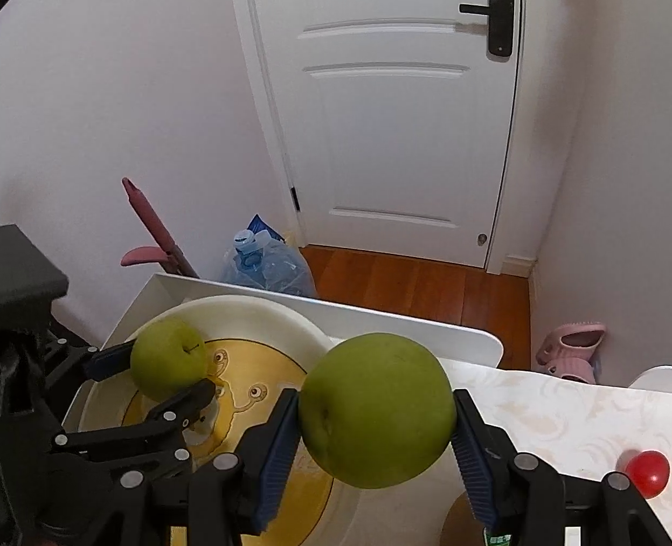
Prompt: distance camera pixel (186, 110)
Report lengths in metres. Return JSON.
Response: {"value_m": 0.746}

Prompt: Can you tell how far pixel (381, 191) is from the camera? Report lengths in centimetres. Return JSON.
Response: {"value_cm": 113.2}

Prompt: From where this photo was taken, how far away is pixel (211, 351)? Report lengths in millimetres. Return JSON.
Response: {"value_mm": 222}

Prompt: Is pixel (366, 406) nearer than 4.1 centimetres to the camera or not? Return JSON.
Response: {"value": false}

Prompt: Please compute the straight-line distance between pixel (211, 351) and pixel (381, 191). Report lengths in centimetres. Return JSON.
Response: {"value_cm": 100.4}

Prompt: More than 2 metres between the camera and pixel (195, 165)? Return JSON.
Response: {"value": false}

